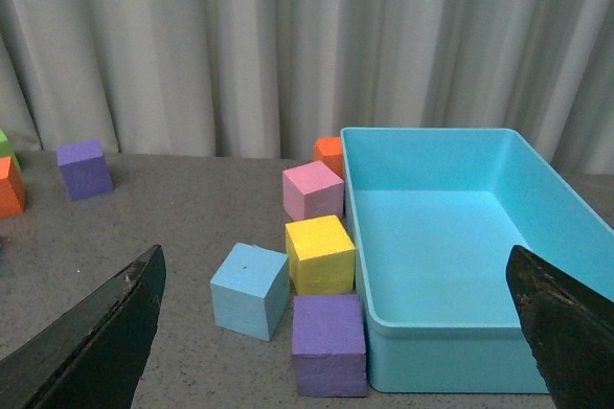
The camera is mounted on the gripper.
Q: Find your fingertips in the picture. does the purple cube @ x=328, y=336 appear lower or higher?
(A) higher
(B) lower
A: B
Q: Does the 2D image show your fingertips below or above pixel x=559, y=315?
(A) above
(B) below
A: A
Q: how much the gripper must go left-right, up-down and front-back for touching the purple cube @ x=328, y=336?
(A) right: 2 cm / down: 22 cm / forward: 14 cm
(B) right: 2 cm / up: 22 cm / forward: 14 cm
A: A
